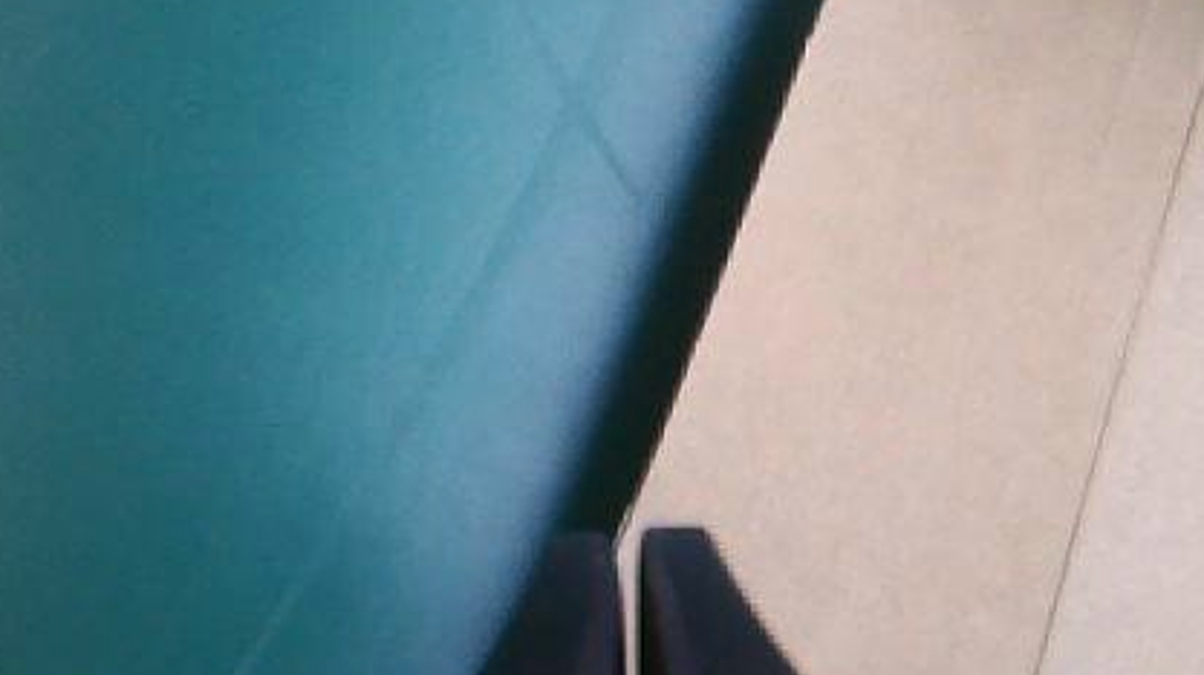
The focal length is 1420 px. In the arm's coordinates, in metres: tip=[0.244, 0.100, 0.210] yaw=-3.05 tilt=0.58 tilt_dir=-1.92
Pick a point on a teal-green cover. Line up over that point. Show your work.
Teal-green cover: at (232, 38)
Spot straight below the gripper: (410, 563)
Gap right in the picture ≈ -0.033 m
Gap up in the picture ≈ 0.098 m
Picture right, in the arm's axes = (cos(yaw), sin(yaw)) = (cos(-3.05), sin(-3.05)) = (-0.996, -0.091)
Picture up, in the arm's axes = (-sin(yaw), cos(yaw)) = (0.091, -0.996)
Move = gap right · picture right + gap up · picture up = -0.033 · (-0.996, -0.091) + 0.098 · (0.091, -0.996) = (0.042, -0.095) m
New position = tip + move = (0.244, 0.100) + (0.042, -0.095) = (0.286, 0.005) m
Length of the move = √(0.042² + (-0.095)²) = 0.104 m
Lined up before the move (within 0.02 m)? 0.104 ≥ 0.02, so no
